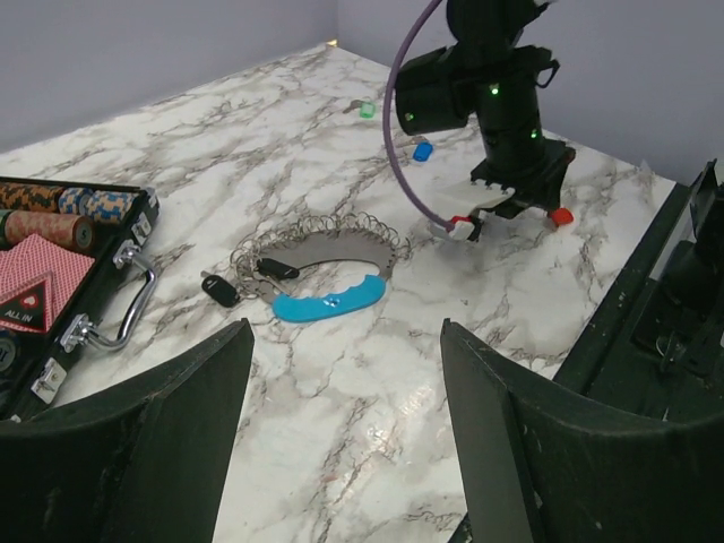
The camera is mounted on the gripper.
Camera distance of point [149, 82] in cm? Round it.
70 cm
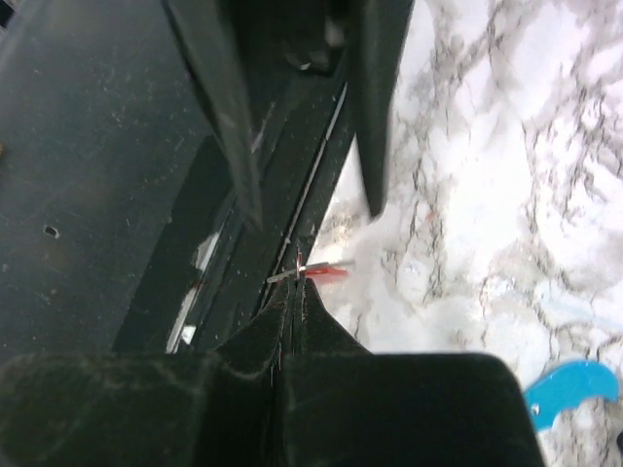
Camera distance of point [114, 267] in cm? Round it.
39 cm
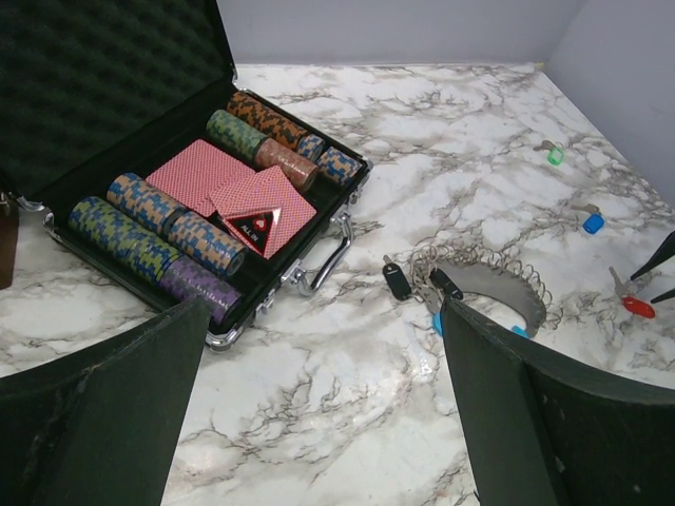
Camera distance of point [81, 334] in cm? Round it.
36 cm
